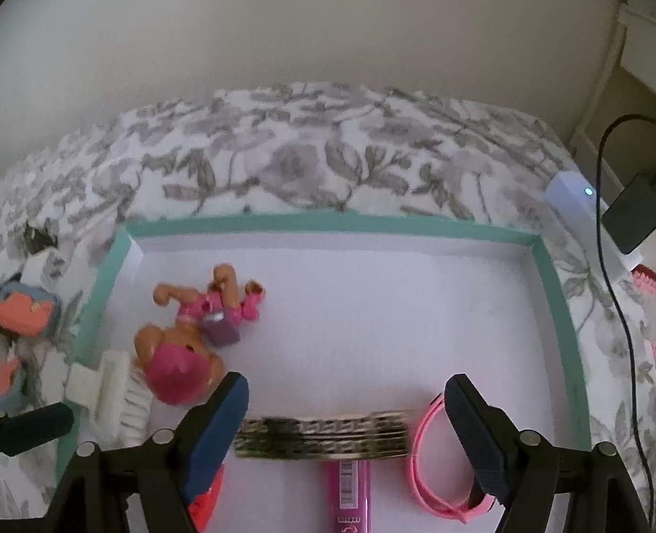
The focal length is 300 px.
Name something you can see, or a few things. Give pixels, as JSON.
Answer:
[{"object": "bangles", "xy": [323, 441]}]

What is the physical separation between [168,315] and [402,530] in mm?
182

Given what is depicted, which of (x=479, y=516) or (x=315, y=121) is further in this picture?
(x=315, y=121)

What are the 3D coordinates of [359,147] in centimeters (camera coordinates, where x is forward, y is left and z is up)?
(25.4, -2.7, 10.8)

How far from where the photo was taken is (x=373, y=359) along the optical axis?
0.499 feet

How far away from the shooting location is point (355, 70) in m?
0.368

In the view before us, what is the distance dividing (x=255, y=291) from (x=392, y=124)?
0.228m

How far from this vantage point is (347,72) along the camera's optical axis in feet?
1.221

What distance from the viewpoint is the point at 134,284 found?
184mm

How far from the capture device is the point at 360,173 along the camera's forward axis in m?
0.237

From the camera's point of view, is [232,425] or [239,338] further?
[239,338]

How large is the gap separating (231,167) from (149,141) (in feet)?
0.552

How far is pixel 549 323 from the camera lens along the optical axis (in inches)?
5.75

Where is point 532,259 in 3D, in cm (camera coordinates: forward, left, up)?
(17.0, -13.8, 0.8)

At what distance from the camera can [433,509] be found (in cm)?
9.4

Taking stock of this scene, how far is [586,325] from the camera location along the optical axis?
15.6 cm

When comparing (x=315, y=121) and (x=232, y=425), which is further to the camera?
(x=315, y=121)

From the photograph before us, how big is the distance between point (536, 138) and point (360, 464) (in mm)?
410
